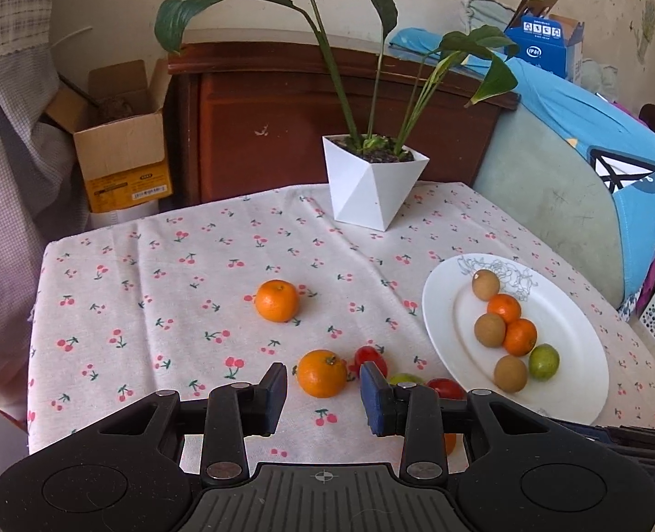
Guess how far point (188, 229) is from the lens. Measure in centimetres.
31.7

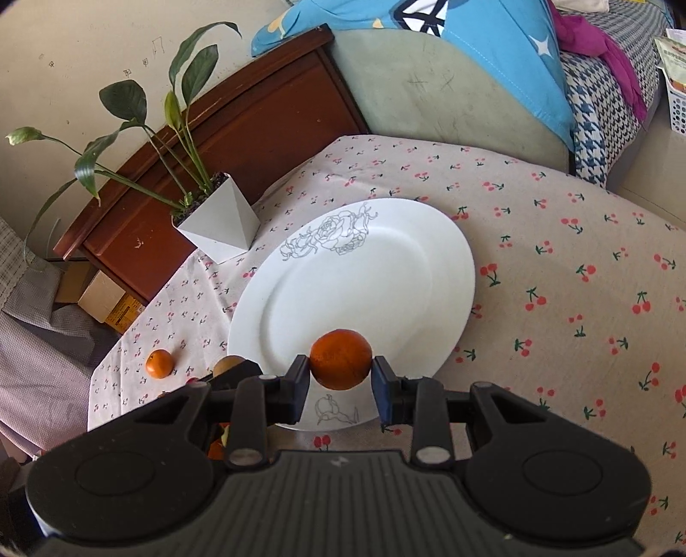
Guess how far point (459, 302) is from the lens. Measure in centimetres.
18.1

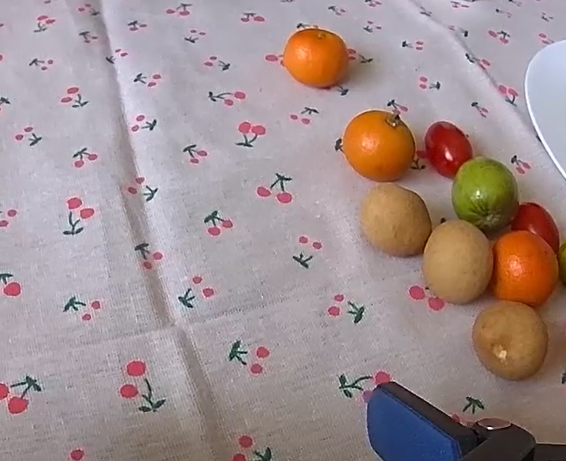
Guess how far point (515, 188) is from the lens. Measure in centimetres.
23.0

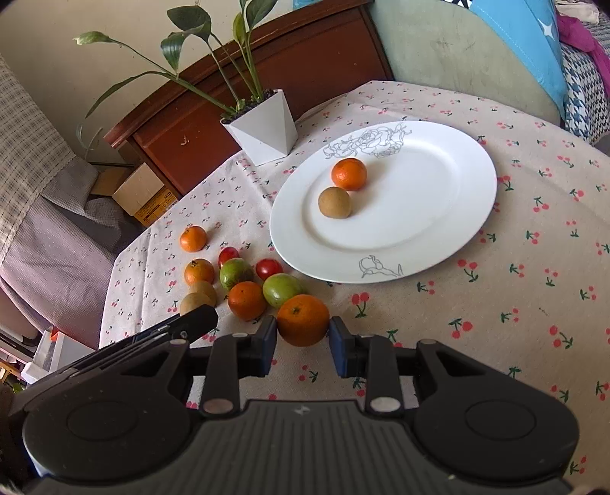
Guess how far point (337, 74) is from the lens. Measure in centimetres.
41.3

